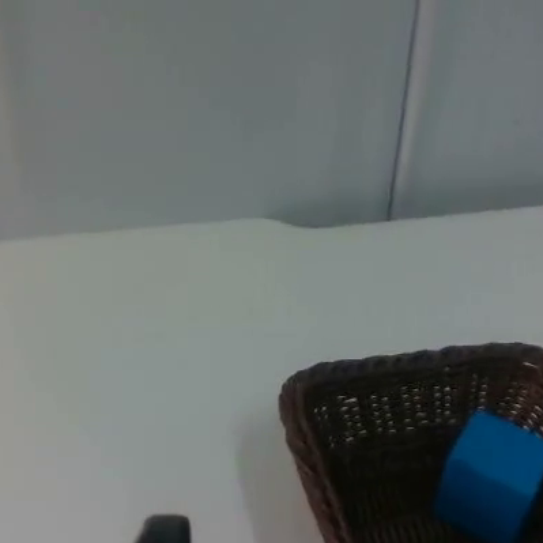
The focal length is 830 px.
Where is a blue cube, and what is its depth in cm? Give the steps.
Pixel: (491, 475)
Edges: (467, 532), (516, 424)
Apparent span = √((516 − 467)² + (532 − 424)²) = 119 px
True span ≈ 7.1 cm
Distance from the camera = focal length × true span / apparent span = 830 × 7.1 / 119 = 49.5 cm
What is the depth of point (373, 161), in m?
0.797
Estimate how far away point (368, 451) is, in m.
0.557
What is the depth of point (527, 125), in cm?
80.3
